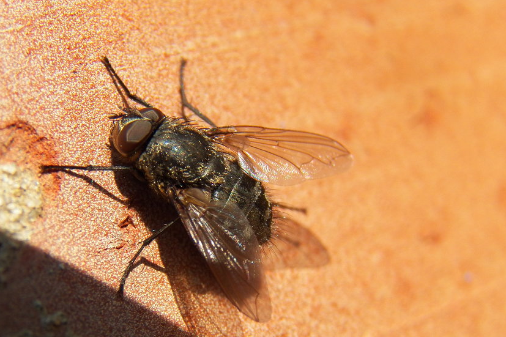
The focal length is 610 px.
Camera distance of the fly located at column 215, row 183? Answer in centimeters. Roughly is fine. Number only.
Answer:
3
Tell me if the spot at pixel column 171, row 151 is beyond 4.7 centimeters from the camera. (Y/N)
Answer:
N
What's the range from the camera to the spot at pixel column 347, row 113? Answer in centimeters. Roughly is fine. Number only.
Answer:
3
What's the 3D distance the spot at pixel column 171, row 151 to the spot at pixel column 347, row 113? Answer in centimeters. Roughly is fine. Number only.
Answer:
1
